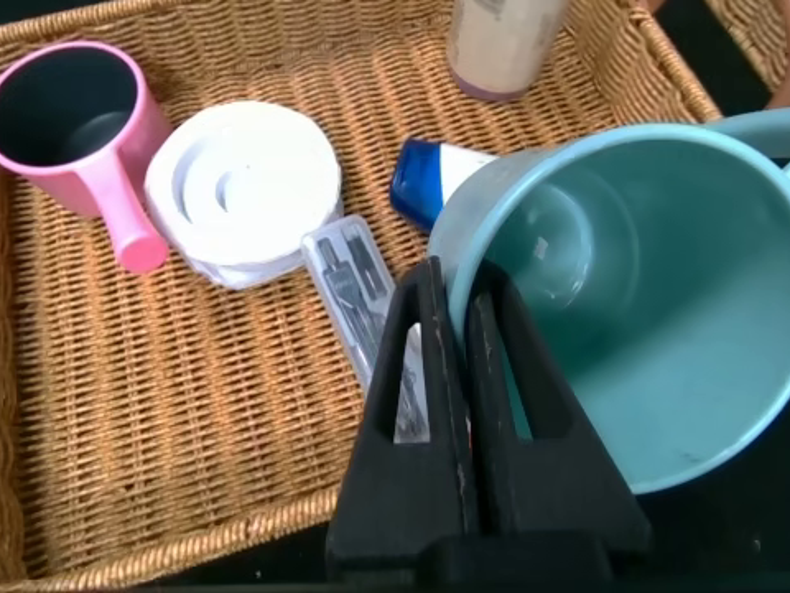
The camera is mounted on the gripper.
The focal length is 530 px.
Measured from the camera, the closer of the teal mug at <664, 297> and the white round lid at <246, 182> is the teal mug.
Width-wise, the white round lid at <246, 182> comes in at 4.0 inches.
